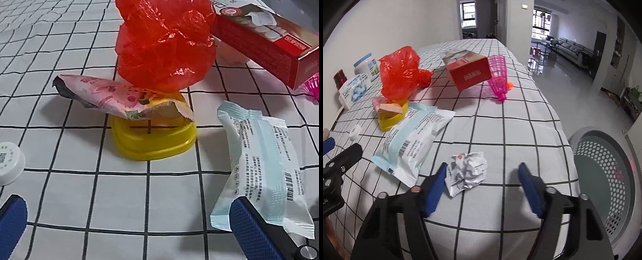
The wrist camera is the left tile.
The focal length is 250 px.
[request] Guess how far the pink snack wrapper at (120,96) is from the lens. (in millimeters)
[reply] 195 millimeters
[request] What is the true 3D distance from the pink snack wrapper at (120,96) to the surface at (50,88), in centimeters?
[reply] 10.9 centimeters
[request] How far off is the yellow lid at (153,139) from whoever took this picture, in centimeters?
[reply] 18.9 centimeters
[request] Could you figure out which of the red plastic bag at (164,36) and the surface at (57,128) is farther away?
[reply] The surface at (57,128)
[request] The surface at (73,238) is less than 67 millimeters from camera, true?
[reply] Nope
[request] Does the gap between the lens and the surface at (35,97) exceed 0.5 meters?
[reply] Nope
